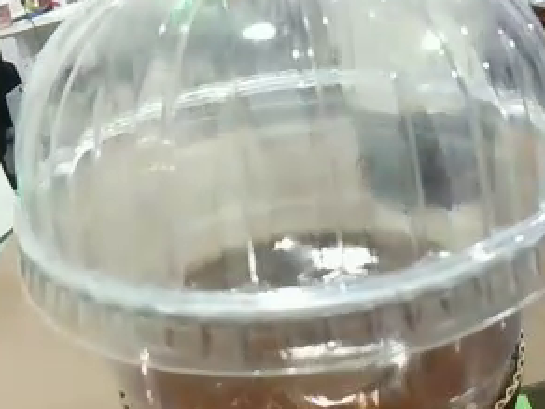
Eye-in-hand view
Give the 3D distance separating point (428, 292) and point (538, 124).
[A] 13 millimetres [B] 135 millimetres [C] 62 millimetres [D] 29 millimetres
D

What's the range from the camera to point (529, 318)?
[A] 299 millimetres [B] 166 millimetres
A

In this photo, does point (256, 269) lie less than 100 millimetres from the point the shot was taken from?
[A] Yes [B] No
A

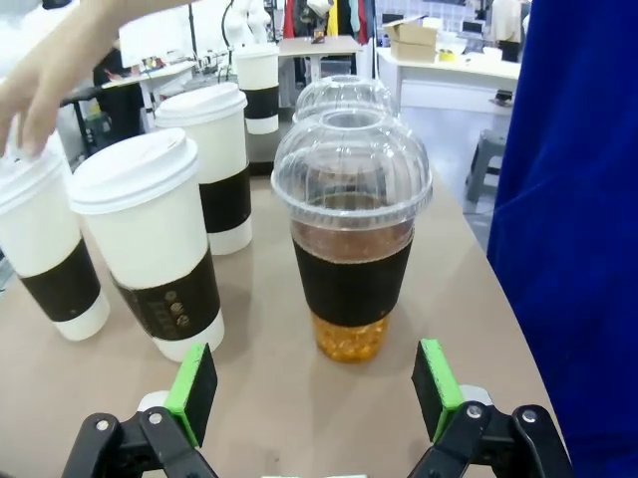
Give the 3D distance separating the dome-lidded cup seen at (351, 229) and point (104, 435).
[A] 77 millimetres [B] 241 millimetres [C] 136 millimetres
C

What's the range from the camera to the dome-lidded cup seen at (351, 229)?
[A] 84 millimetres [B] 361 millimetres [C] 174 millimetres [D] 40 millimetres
C

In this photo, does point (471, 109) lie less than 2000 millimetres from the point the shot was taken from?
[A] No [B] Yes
A

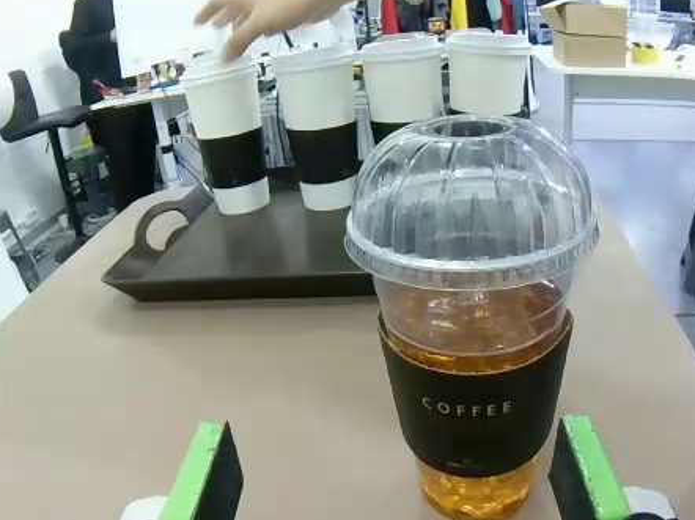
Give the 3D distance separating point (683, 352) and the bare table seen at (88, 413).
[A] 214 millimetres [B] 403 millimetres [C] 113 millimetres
B

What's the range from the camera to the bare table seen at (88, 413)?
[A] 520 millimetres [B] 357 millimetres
B

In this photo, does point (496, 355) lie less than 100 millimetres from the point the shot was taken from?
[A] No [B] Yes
A

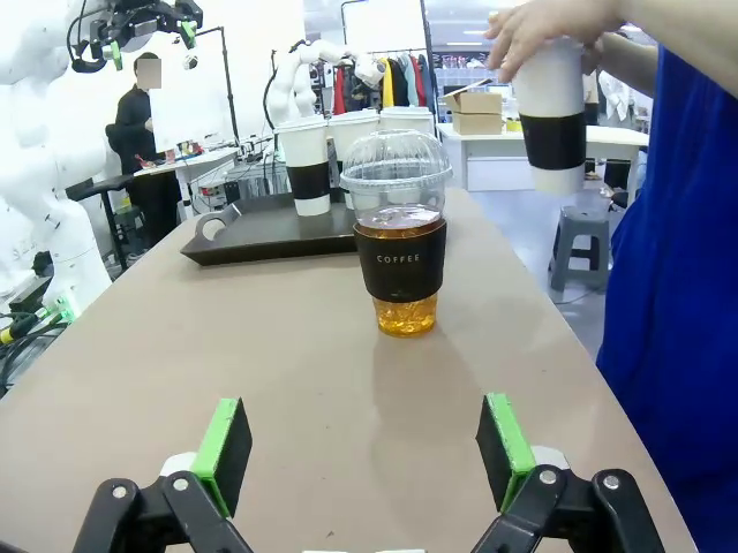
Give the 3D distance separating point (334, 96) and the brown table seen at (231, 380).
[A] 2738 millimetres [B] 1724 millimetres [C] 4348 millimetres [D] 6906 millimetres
C

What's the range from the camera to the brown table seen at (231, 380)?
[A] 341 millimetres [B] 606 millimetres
A

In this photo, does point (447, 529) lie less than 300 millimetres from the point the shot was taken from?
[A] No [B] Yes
B

